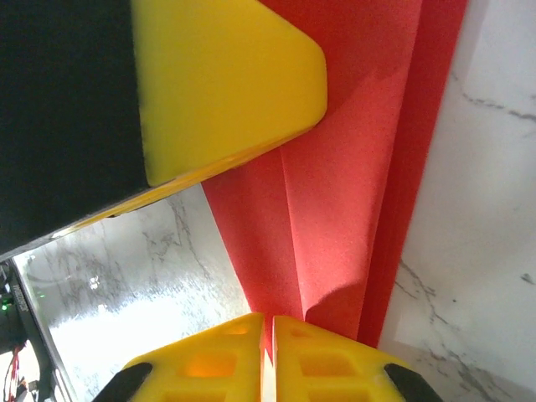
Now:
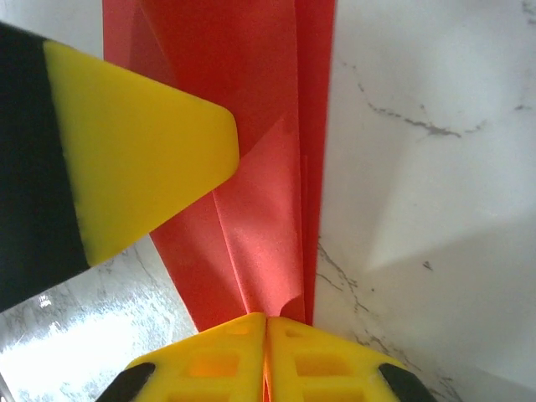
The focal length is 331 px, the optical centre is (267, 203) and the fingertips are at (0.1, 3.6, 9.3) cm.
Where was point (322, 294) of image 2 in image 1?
[392, 301]
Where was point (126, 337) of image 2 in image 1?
[175, 326]
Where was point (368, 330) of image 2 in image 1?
[446, 344]
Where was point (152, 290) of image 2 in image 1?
[205, 282]
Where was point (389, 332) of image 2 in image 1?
[470, 349]
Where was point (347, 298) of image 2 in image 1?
[422, 307]
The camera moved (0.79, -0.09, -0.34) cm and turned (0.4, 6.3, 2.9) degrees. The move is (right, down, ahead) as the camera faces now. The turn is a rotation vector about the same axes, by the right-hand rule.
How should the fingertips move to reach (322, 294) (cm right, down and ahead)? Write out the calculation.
Same point in image 1: (392, 301)
Lens distortion: small
With the camera's turn undone = (392, 301) rotated by (-0.4, -6.3, -2.9) degrees = (357, 295)
Disparity in x = 357 - 322 = 35 px
Pixels from centre = 357 - 267 = 90 px
Depth = (focal length * move right - pixels from centre * move ahead) / disparity = (331 * 0.79 - 90 * (-0.34)) / 35 = (261.49 - (-30.6)) / 35 = 292.09 / 35 = 8.3 cm
Right of the camera = (x - centre x) * depth / focal length = (322 - 267) * 8.3 / 331 = 1.4 cm
Down from the camera = (y - centre y) * depth / focal length = (294 - 203) * 8.3 / 331 = 2.3 cm
Offset = (right, down, depth) - fingertips = (1.4, 2.3, 8.3) - (0.1, 3.6, 9.3) = (1.3, -1.3, -1.0) cm
Would closing now pinch that exact spot? maybe
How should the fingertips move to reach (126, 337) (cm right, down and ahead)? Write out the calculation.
Same point in image 1: (175, 326)
Lens distortion: small
With the camera's turn undone = (175, 326) rotated by (-0.4, -6.3, -2.9) degrees = (141, 339)
Disparity in x = 141 - 126 = 15 px
Pixels from centre = 141 - 267 = -126 px
Depth = (focal length * move right - pixels from centre * move ahead) / disparity = (331 * 0.79 - (-126) * (-0.34)) / 15 = (261.49 - 42.84) / 15 = 218.65 / 15 = 14.6 cm
Right of the camera = (x - centre x) * depth / focal length = (126 - 267) * 14.6 / 331 = -6.2 cm
Down from the camera = (y - centre y) * depth / focal length = (337 - 203) * 14.6 / 331 = 5.9 cm
Offset = (right, down, depth) - fingertips = (-6.2, 5.9, 14.6) - (0.1, 3.6, 9.3) = (-6.3, 2.3, 5.3) cm
Would closing now pinch that exact spot? no
